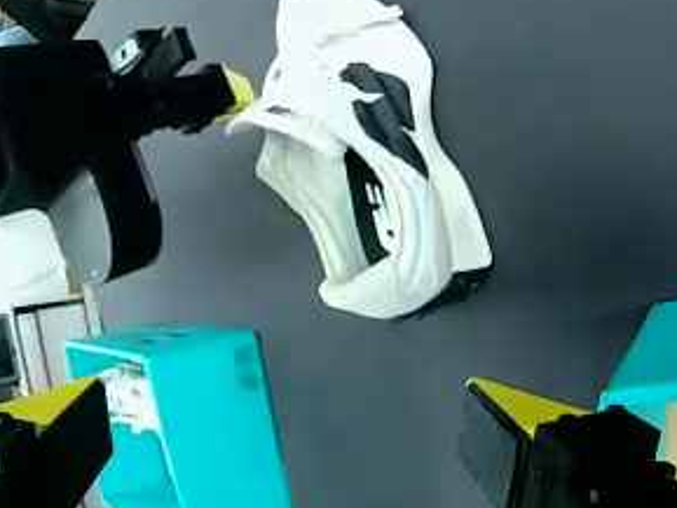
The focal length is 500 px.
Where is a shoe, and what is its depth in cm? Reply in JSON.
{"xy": [364, 153], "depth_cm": 30.7}
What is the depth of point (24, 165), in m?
0.18
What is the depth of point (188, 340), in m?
0.55
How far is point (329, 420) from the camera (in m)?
0.47
